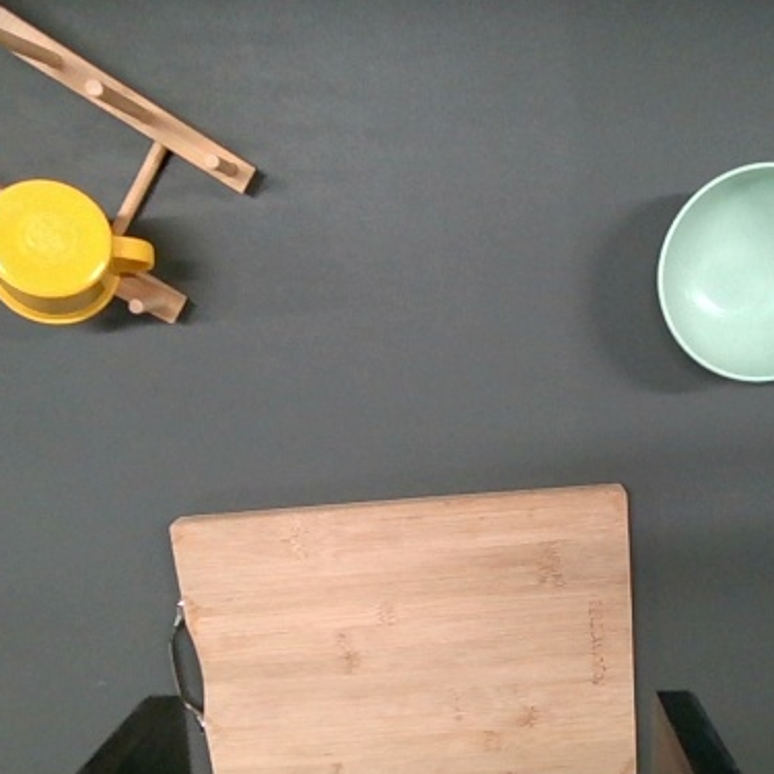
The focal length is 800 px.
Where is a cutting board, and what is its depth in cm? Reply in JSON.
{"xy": [400, 649], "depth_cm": 59.5}
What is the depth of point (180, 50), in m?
0.518
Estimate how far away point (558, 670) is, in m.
0.600
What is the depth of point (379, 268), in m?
0.549
